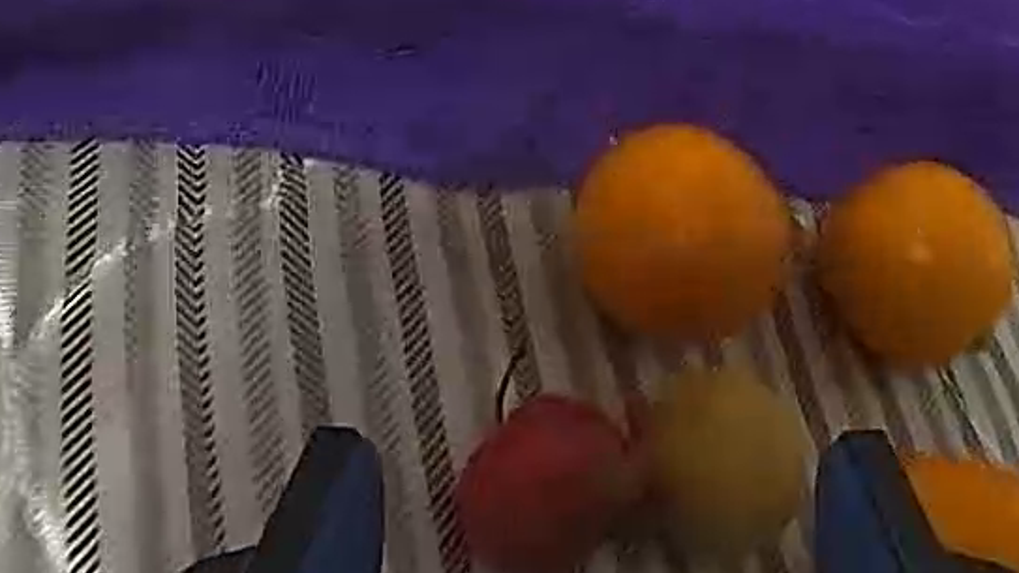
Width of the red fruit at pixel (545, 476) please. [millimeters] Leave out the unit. 25
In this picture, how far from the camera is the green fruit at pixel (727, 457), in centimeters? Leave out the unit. 14.5
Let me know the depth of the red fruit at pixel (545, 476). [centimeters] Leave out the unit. 13.5
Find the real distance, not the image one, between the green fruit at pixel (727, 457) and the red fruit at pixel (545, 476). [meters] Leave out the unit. 0.025
